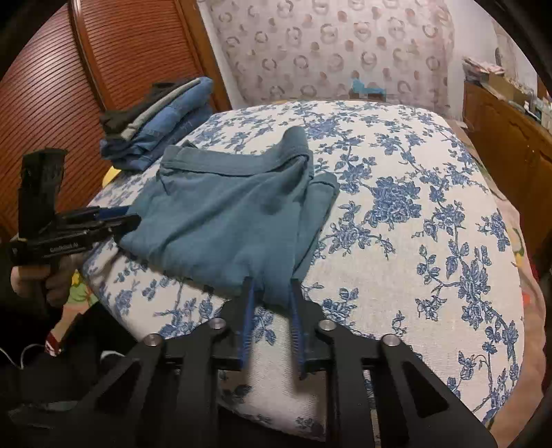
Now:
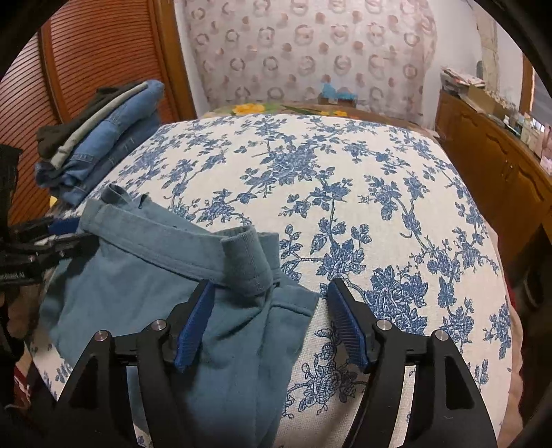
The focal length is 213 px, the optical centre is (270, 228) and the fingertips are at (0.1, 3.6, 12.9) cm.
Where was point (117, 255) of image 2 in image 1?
[196, 176]
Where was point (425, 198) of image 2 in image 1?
[421, 146]
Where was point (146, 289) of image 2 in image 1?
[222, 189]
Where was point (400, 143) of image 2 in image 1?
[407, 115]
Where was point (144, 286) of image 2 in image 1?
[220, 188]
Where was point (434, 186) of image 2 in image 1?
[431, 140]
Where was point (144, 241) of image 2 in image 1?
[219, 164]
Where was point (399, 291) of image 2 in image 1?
[397, 188]
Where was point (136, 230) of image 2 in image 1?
[212, 158]
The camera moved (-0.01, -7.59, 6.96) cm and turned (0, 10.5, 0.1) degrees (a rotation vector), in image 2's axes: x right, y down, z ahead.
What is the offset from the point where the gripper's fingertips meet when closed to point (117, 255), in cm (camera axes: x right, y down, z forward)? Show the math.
In image 1: (196, 176)
Lens distortion: too large to triangulate
Depth ≈ 12.8 cm
Right of the camera ≈ -11.4 cm
Down from the camera ≈ 2.0 cm
From the fingertips = (right, down, depth) - fingertips = (-11.4, 2.0, 12.8) - (0.1, 3.6, 12.9) = (-11.5, -1.6, -0.1) cm
Between the fingers? no
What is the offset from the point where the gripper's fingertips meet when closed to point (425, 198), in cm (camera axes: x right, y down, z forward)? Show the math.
In image 1: (421, 146)
Lens distortion: too large to triangulate
Depth ≈ 16.5 cm
Right of the camera ≈ 15.0 cm
Down from the camera ≈ -2.9 cm
From the fingertips = (right, down, depth) - fingertips = (15.0, -2.9, 16.5) - (0.1, 3.6, 12.9) = (14.9, -6.5, 3.6) cm
Between the fingers? no
